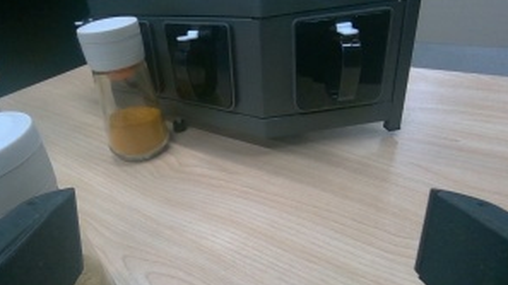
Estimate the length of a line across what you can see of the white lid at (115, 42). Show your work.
True span ≈ 5.3 cm
Opposite edges: (82, 49), (140, 38)
Span in pixels = √((140 − 82)² + (49 − 38)²) = 59 px
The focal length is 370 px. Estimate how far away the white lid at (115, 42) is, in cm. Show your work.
Depth = focal length × true span / span in pixels = 370 × 5.3 / 59 = 33.2 cm
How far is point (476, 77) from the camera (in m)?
0.447
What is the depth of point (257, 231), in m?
0.274
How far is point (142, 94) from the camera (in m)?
0.358
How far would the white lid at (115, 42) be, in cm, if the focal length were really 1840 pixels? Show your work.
Depth = focal length × true span / span in pixels = 1840 × 5.3 / 59 = 165.3 cm
